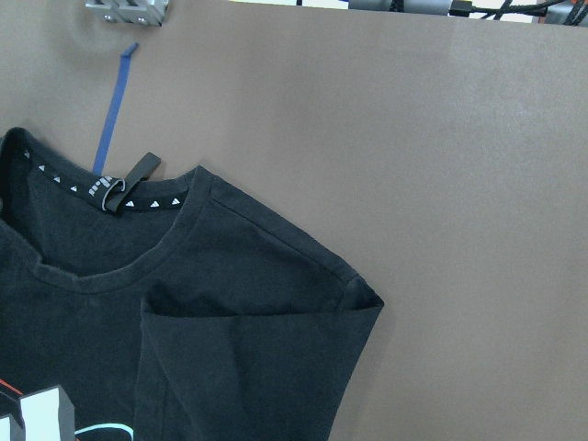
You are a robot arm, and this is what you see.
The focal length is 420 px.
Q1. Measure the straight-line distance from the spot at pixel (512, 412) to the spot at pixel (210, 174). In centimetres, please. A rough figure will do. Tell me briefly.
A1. Straight-line distance, the spot at pixel (512, 412) to the spot at pixel (210, 174): 26 centimetres.

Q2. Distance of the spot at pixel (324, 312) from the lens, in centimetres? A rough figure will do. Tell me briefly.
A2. Relative to the camera, the spot at pixel (324, 312) sits at a depth of 30 centimetres.

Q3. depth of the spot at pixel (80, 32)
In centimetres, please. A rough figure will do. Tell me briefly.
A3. The spot at pixel (80, 32) lies at roughly 38 centimetres from the camera.

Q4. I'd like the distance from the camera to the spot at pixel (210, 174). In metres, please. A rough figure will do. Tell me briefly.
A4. The distance between the lens and the spot at pixel (210, 174) is 0.33 metres.

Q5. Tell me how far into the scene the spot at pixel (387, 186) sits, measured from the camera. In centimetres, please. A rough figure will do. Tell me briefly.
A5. The z-distance from the camera to the spot at pixel (387, 186) is 31 centimetres.

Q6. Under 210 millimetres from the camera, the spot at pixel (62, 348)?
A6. no

